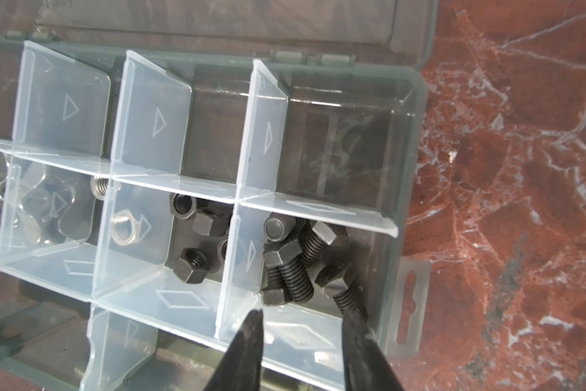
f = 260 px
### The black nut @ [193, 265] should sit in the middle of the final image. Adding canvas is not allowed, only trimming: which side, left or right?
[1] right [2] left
[1]

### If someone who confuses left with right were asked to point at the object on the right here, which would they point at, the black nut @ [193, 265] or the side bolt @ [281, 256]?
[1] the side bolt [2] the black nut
[2]

